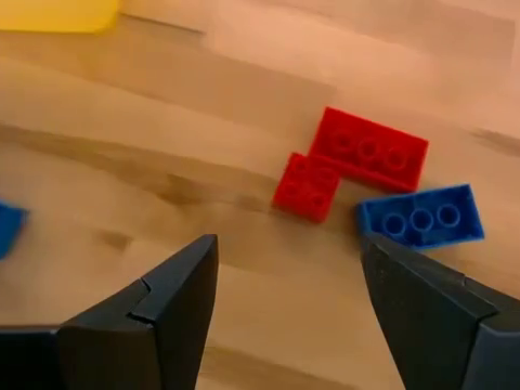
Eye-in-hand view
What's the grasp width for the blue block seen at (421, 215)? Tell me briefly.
3.2 cm or so.
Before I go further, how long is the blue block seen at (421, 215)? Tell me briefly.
close to 6.8 cm
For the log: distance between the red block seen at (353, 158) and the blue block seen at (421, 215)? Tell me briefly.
Roughly 5.1 cm.
